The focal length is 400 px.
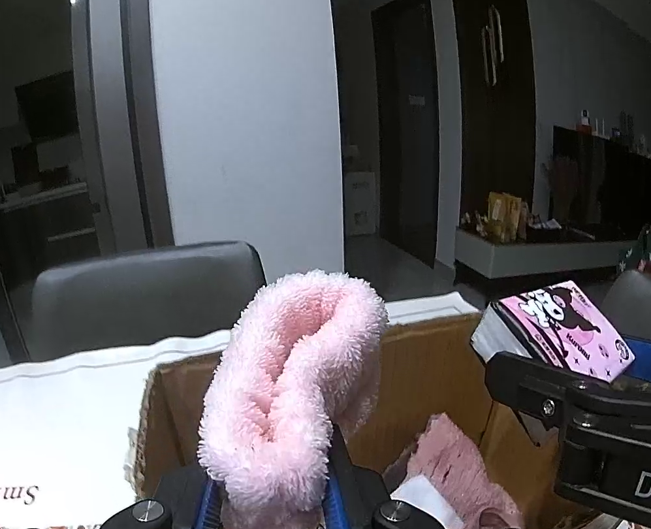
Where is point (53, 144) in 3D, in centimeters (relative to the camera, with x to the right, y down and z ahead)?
(-225.8, -115.7, 278.8)

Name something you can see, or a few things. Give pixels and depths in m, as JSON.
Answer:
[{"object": "fluffy pink plush slipper", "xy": [289, 405], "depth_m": 0.093}]

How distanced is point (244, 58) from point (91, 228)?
7.578 feet

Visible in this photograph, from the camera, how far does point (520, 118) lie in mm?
2352

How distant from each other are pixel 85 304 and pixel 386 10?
3250mm

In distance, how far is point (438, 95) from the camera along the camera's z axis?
96.98 inches

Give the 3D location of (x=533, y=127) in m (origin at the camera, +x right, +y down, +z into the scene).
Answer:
(1.441, -0.994, 2.406)

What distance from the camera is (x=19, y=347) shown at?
122.1 centimetres

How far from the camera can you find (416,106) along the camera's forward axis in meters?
2.793

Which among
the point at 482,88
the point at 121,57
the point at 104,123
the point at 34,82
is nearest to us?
the point at 121,57

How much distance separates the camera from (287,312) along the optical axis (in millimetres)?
116

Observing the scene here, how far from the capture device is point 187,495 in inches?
2.94

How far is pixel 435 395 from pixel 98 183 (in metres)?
1.453

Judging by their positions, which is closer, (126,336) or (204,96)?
(126,336)

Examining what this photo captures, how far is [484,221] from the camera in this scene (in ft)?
7.554

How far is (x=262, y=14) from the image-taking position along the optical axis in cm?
110.8

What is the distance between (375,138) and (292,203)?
2.384 m

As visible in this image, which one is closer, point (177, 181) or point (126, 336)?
point (126, 336)
